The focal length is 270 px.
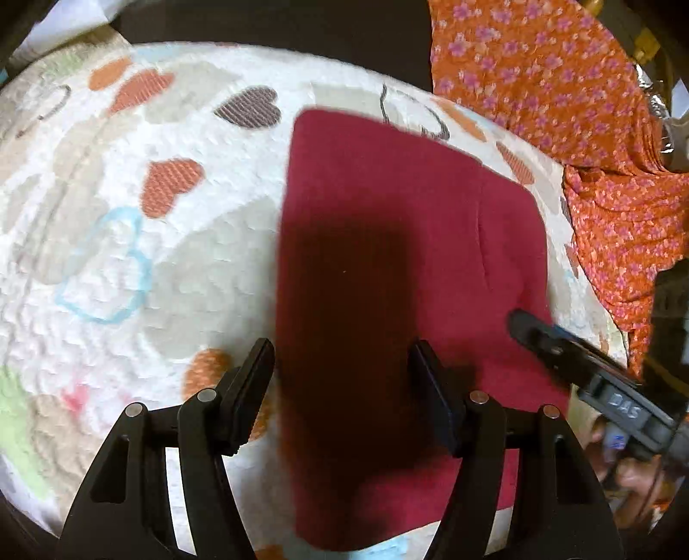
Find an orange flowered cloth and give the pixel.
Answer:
(560, 86)

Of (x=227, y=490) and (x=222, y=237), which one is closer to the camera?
(x=227, y=490)

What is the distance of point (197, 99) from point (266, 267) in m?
0.219

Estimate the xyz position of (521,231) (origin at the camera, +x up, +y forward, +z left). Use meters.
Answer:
(0.035, 0.152, -0.126)

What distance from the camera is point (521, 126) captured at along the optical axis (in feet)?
1.300

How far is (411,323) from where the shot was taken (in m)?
0.128

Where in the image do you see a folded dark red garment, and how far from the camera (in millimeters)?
[401,267], 135 millimeters

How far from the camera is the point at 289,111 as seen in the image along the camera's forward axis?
0.752 feet

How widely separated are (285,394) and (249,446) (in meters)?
0.053

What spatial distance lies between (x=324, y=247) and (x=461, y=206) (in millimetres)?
95

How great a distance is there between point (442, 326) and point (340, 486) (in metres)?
0.097

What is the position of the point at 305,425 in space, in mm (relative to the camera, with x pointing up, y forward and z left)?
(-65, 107, 16)

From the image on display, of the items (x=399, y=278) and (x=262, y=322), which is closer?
(x=399, y=278)

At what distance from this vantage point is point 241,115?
0.213 metres

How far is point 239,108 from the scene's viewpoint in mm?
215

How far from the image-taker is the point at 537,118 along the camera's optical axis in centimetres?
36.2

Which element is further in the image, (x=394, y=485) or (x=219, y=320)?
(x=219, y=320)

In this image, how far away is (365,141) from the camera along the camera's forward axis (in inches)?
6.04

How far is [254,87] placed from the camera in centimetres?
23.0

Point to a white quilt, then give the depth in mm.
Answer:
(130, 241), 151 mm
